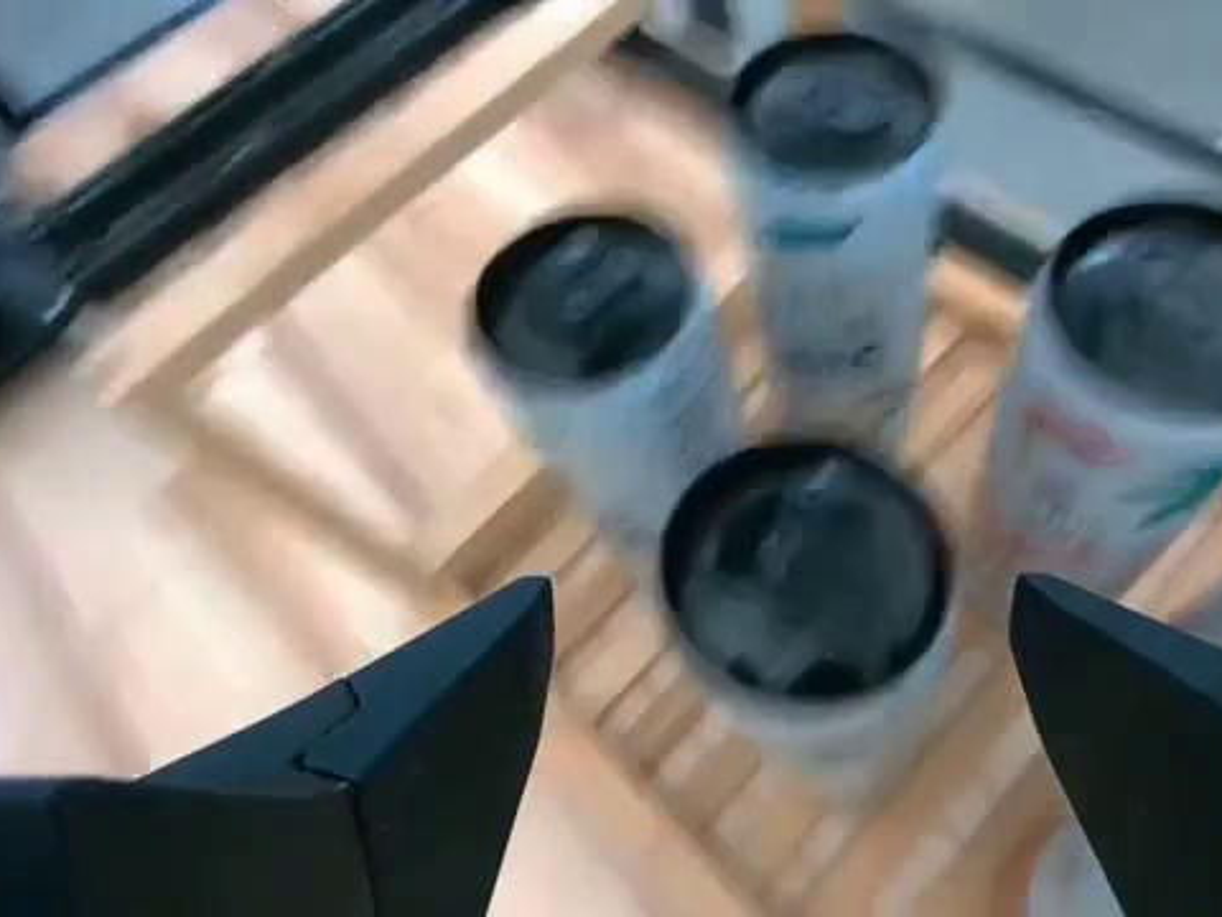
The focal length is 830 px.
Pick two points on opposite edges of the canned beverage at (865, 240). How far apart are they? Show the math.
True size ≈ 5.1 cm
Edges: (755, 245), (936, 237)
Size in the image = sqrt((936 - 755)^2 + (245 - 237)^2) = 181 px
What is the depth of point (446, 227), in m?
0.435
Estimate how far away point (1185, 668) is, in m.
0.076
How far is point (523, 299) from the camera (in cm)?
19.6
